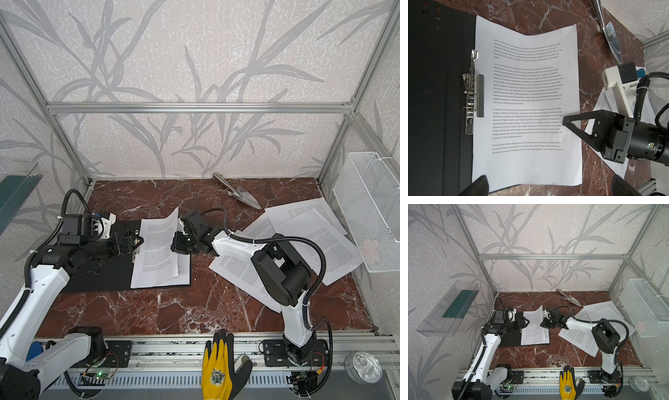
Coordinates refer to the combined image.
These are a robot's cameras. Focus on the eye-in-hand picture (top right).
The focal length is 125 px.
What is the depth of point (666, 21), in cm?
61.0
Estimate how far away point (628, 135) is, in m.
0.178
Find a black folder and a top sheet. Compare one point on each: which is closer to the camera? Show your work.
Black folder: pixel (420, 96), depth ≈ 18.5 cm
Top sheet: pixel (526, 96), depth ≈ 28.0 cm
Compare the depths: 18.5 < 28.0
Closer to the camera: black folder
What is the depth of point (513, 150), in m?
0.257
